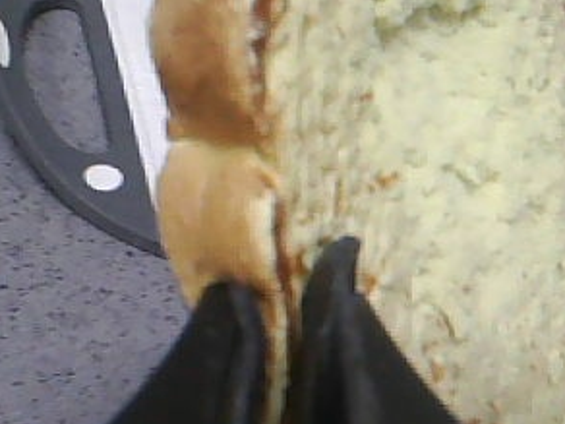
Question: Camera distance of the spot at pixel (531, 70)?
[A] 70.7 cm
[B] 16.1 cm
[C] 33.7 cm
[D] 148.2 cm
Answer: B

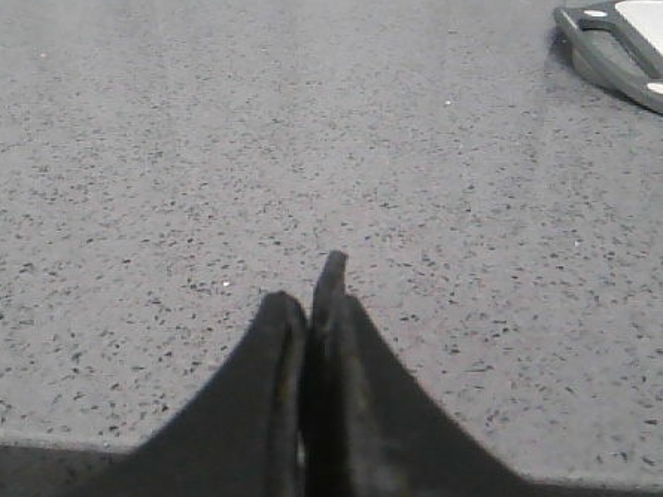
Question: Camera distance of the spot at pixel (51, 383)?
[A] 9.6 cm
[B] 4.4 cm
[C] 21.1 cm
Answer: C

